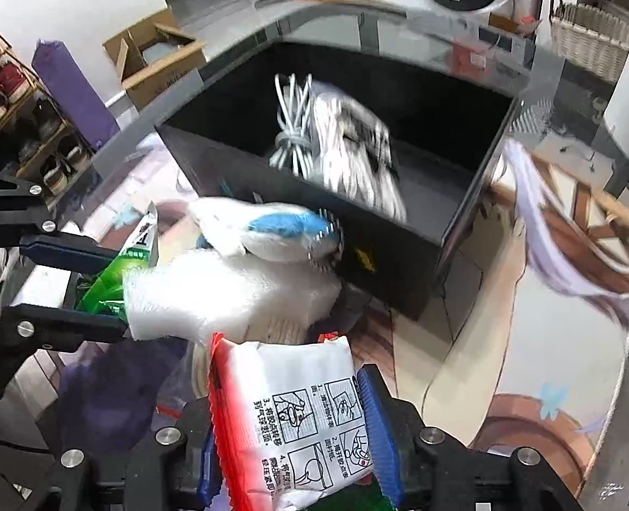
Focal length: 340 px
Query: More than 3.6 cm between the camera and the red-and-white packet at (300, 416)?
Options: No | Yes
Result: Yes
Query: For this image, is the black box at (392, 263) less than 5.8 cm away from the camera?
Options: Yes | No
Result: No
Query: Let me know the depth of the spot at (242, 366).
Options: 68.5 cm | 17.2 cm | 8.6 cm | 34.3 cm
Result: 8.6 cm
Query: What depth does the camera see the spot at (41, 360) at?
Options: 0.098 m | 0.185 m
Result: 0.185 m
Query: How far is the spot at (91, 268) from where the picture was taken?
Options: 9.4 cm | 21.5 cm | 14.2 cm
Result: 14.2 cm
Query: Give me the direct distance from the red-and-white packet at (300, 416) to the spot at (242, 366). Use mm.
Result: 21 mm
